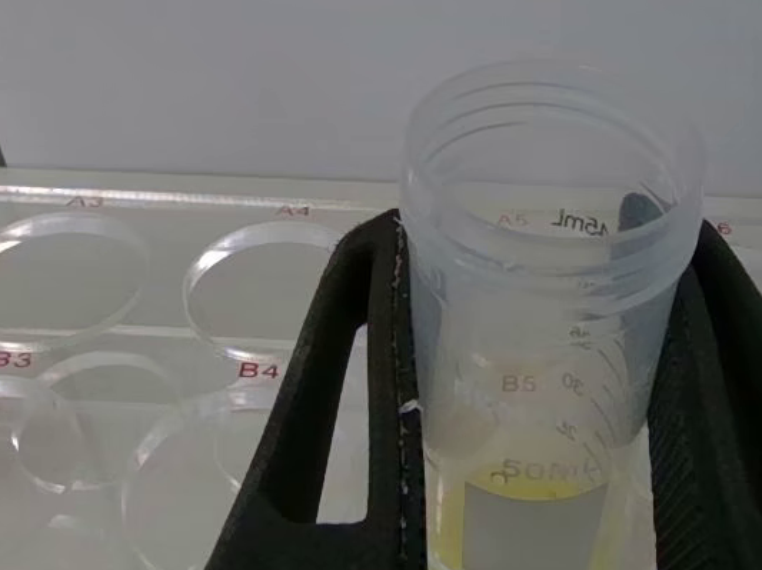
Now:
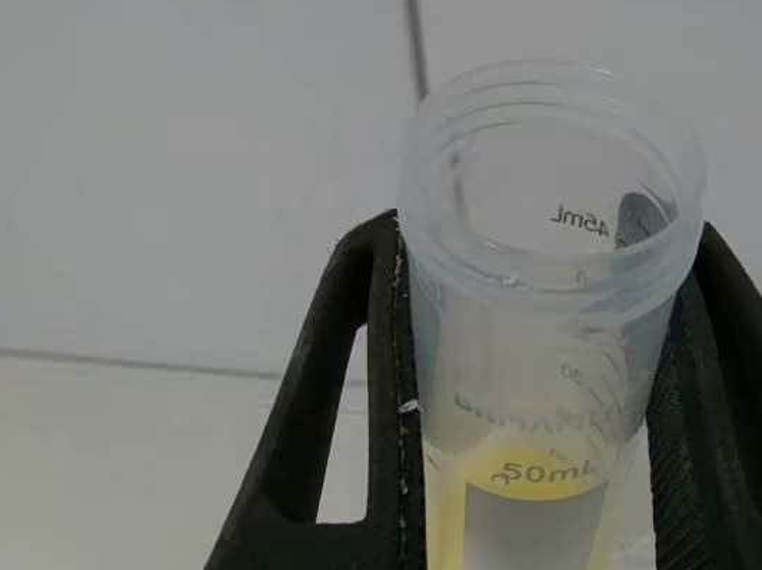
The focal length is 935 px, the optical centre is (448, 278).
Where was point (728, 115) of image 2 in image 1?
out of view
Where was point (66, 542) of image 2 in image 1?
out of view
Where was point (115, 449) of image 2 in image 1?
out of view
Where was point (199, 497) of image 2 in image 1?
out of view
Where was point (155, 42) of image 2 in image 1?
out of view
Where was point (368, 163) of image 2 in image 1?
out of view
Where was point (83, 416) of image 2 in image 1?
out of view
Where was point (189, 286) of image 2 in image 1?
out of view
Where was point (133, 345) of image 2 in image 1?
out of view
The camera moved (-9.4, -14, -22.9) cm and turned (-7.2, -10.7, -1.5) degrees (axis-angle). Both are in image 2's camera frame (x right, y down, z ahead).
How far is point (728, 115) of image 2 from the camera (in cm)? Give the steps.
In image 1: out of view, so can't triangulate
Depth by eye: about 34.5 cm
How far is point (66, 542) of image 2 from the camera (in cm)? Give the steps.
In image 1: out of view, so can't triangulate
Depth by eye: about 48.7 cm
